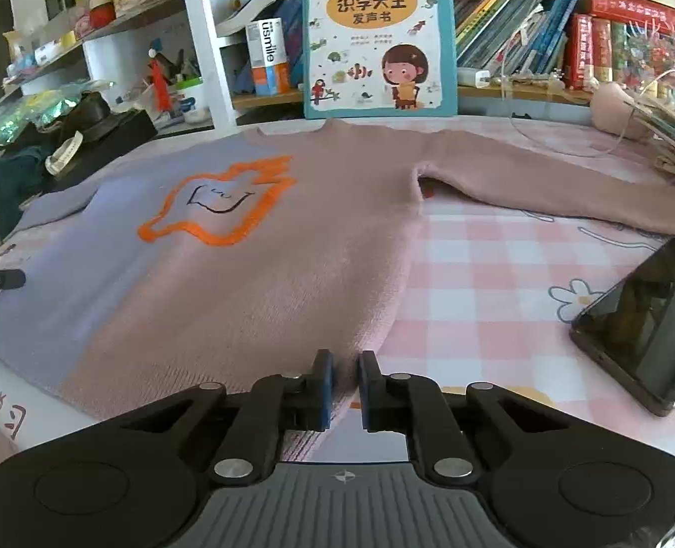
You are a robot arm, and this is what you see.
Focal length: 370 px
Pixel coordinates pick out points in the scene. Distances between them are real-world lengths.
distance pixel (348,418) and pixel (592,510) It's about 11.4 centimetres.
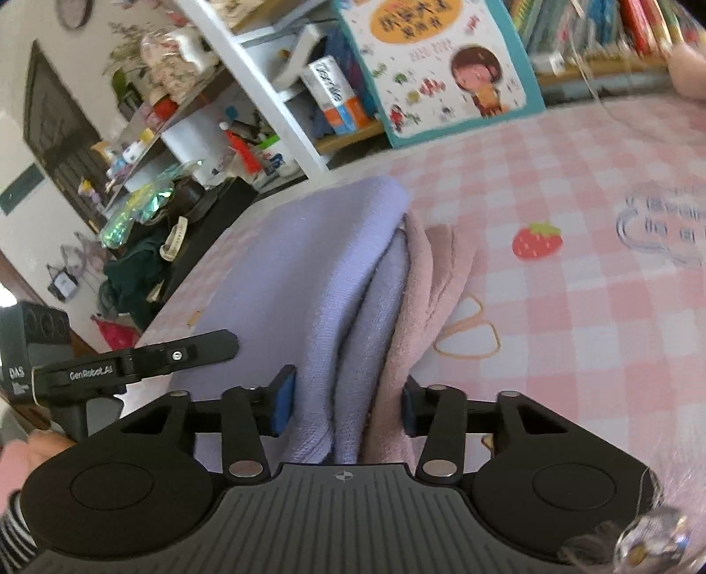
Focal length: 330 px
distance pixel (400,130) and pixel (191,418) It's about 48.8 centimetres.
